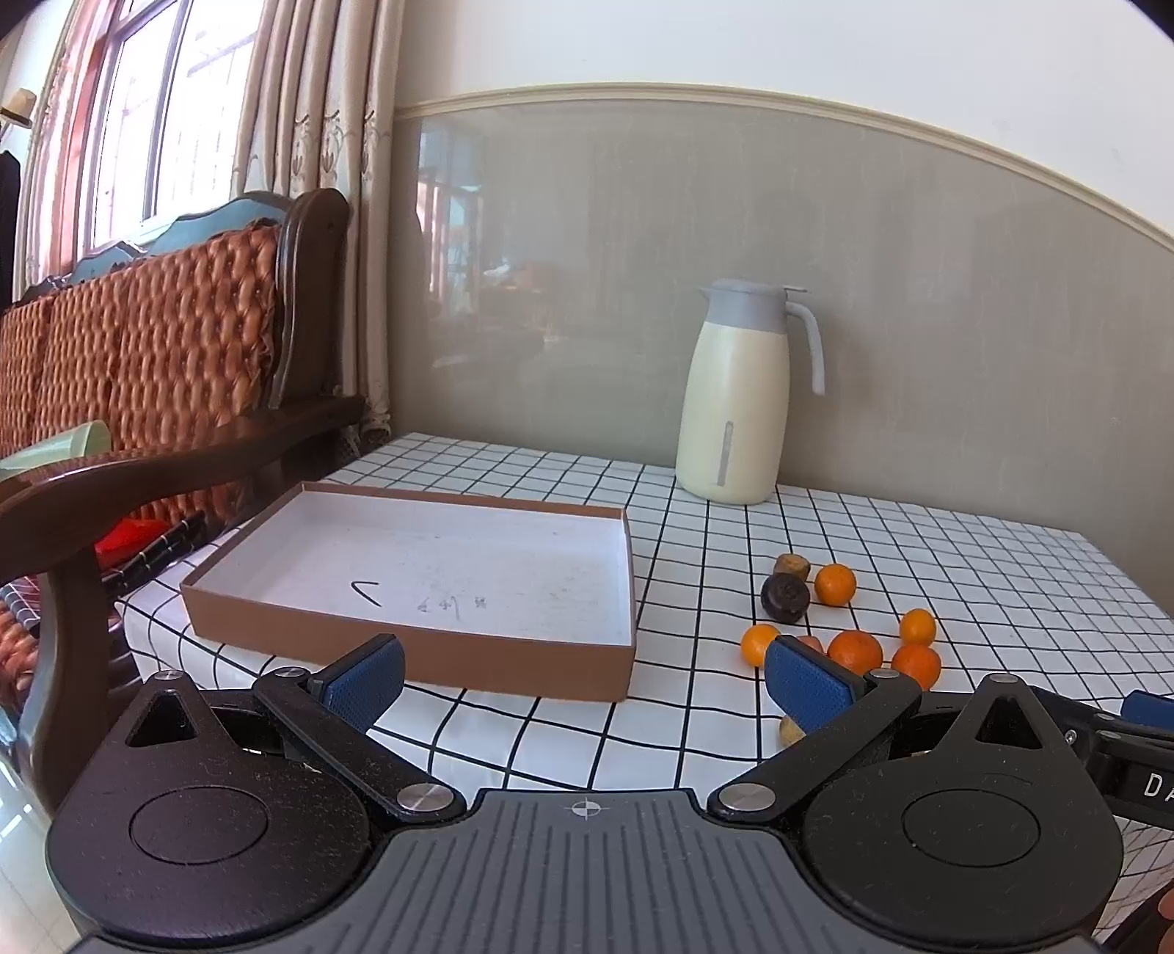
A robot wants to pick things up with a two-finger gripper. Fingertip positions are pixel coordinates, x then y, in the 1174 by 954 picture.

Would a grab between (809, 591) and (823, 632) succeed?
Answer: No

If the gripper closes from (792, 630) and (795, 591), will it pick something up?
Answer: Yes

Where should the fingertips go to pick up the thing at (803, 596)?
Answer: [[753, 595], [814, 619]]

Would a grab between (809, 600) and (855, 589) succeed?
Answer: Yes

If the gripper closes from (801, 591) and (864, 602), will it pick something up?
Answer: Yes

